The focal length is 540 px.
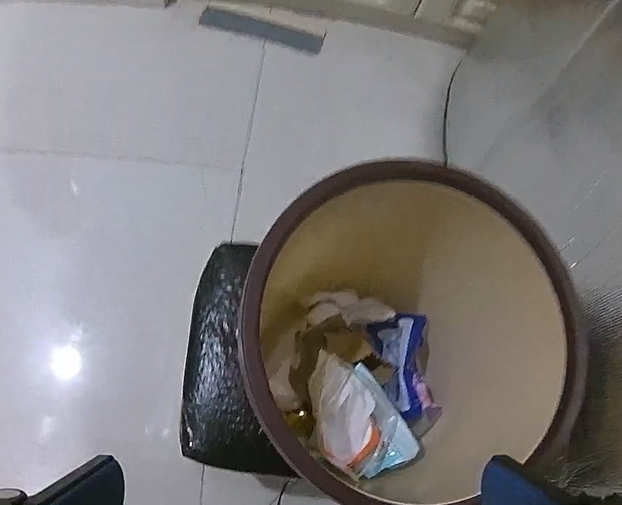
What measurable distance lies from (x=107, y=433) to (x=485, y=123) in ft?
2.47

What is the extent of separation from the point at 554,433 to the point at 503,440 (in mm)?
59

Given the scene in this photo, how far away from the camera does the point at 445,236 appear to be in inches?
17.46

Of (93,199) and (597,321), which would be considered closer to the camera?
(597,321)

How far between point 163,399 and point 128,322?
0.13 metres

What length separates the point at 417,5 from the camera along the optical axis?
0.99 meters

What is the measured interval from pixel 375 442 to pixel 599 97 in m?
0.43

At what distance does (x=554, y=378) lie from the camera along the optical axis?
0.36 m

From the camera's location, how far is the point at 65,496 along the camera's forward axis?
0.322 ft

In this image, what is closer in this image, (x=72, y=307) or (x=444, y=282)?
(x=444, y=282)

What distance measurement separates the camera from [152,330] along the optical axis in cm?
80.0

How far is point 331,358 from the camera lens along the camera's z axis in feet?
1.53

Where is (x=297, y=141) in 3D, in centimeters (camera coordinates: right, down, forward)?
(-2.3, -19.8, 95.0)

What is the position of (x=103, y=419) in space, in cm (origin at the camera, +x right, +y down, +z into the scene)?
(-31.2, 24.3, 74.0)

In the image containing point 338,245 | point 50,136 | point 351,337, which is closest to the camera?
point 338,245

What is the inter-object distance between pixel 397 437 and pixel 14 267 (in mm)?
670

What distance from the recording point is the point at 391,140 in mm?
985

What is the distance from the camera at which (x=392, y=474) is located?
44.1 centimetres

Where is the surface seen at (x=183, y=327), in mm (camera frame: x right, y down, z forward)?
(-196, 112, 809)

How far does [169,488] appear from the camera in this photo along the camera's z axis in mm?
724

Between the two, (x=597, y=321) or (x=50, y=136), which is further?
(x=50, y=136)

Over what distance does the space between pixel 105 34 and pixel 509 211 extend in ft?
2.95

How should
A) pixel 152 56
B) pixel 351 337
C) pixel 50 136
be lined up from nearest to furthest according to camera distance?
1. pixel 351 337
2. pixel 50 136
3. pixel 152 56
